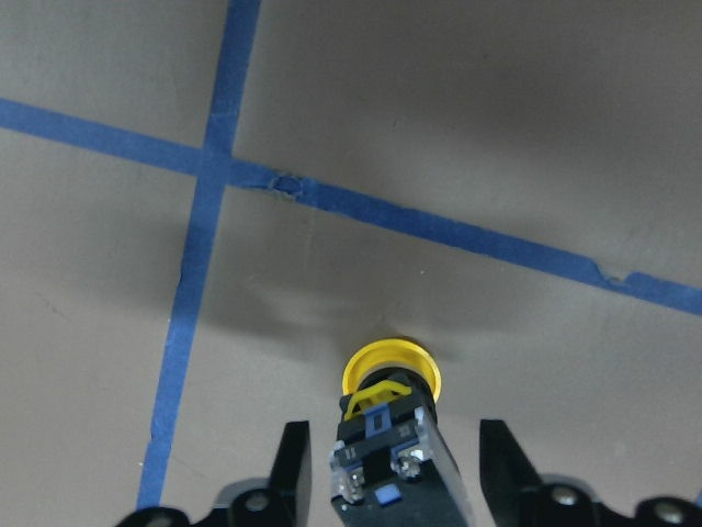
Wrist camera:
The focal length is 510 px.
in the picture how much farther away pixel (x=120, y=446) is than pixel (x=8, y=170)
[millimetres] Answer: 33
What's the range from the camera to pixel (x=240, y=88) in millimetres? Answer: 175
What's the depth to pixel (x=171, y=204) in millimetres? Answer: 186
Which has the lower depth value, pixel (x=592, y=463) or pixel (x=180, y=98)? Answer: pixel (x=180, y=98)
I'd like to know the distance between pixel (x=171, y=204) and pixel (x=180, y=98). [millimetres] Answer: 38
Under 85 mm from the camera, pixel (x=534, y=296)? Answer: Nope
